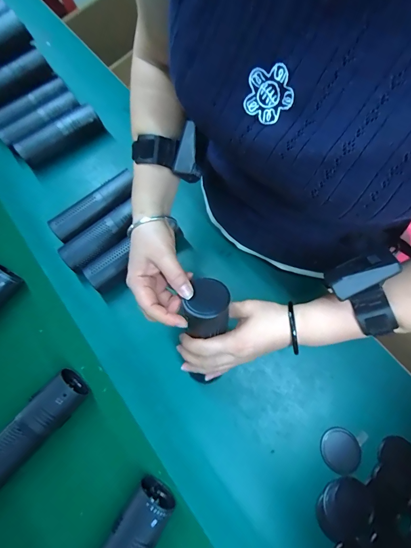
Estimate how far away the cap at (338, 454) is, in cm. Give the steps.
Edges: (340, 427), (340, 475)
Real size ≈ 6.6 cm
Size in pixels = 475 - 427 = 48 px
Focal length ≈ 310 px
Distance = focal length · real size / size in pixels = 310 · 6.6 / 48 = 42.6 cm
